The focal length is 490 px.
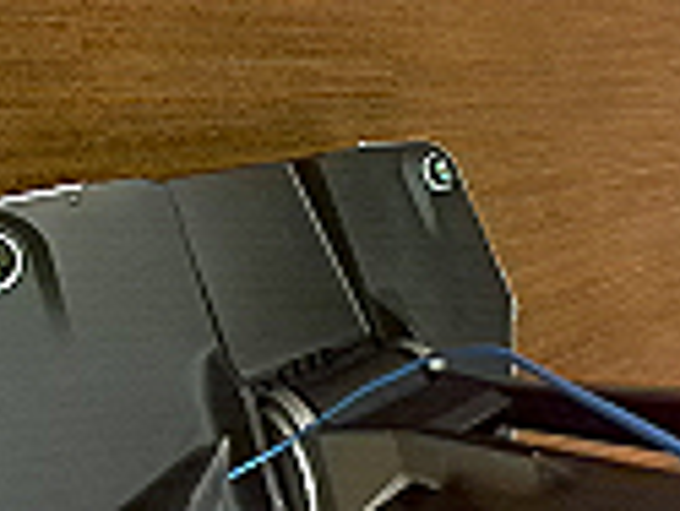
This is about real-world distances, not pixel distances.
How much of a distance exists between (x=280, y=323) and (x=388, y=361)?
0.443 feet

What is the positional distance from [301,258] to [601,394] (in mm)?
352

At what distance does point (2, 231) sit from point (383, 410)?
360mm

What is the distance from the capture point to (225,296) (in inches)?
20.86

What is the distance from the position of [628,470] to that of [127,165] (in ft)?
1.897

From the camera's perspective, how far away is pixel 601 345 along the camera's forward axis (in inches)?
41.06

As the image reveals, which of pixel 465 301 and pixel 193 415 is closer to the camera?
pixel 193 415

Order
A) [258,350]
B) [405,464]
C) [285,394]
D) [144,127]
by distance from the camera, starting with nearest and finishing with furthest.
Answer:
[405,464] < [285,394] < [258,350] < [144,127]

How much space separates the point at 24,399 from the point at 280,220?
0.331 metres

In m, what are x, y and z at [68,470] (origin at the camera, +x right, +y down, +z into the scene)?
(-0.226, 0.179, 0.394)

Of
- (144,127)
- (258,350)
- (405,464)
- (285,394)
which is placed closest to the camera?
(405,464)

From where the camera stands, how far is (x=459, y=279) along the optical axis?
26.72 inches

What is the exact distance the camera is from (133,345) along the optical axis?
0.440 meters

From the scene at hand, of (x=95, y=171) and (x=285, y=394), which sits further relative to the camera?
(x=95, y=171)

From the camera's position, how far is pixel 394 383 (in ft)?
1.468

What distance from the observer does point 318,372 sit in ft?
1.619

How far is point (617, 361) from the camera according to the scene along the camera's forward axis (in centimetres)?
105.4

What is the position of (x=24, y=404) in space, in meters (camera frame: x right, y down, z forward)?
(-0.261, 0.124, 0.389)

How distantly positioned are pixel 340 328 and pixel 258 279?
0.114 metres

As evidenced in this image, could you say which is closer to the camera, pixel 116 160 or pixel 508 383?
pixel 508 383

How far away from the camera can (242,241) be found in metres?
0.570

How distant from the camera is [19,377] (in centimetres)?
39.2

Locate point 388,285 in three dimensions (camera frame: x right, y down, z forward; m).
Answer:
(0.059, 0.037, 0.611)
